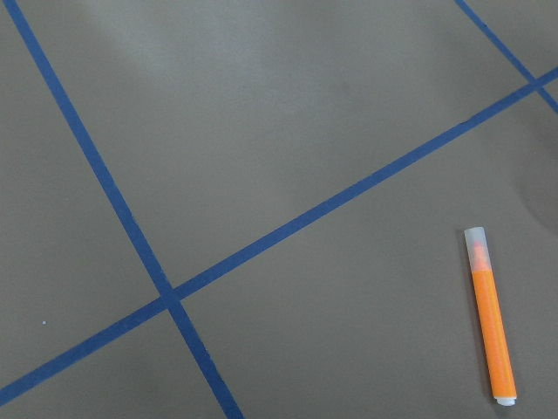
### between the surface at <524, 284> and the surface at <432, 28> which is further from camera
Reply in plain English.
The surface at <432, 28>, it's more distant.

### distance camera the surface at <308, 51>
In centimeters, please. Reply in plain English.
Its depth is about 38.5cm.

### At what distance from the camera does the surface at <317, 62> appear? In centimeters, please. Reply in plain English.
Estimated at 38.2cm.

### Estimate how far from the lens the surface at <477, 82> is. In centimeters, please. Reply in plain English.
39.7cm, roughly.

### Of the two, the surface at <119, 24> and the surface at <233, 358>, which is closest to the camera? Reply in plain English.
I'd say the surface at <233, 358>.

